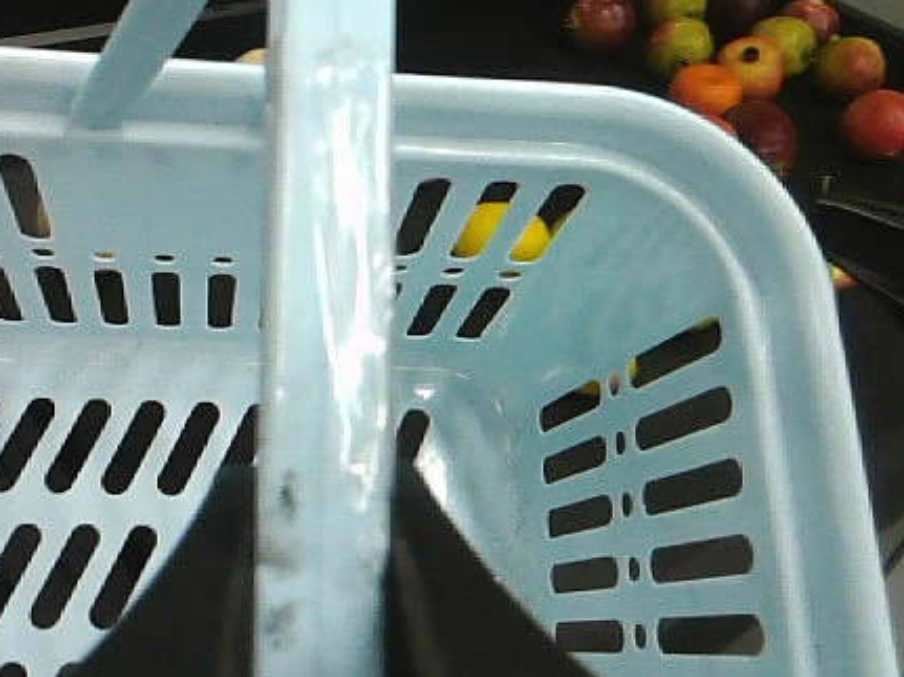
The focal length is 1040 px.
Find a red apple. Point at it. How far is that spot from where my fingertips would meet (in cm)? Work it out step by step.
Where the fingertips would meet: at (317, 532), depth ≈ 12.0 cm
Red apple: at (881, 122), depth ≈ 111.7 cm
Forward = object depth − fingertip depth = 111.7 − 12.0 = 99.7 cm
Right of the fingertips ≈ 60.5 cm
Down from the fingertips ≈ -19.2 cm
Straight-line distance = √(forward² + right² + down²) = √(99.7² + 60.5² + (-19.2)²) = 118.2 cm
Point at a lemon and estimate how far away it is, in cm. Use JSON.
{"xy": [472, 248], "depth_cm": 29.3}
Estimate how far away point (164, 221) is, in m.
0.274
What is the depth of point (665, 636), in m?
0.266
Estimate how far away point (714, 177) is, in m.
0.233
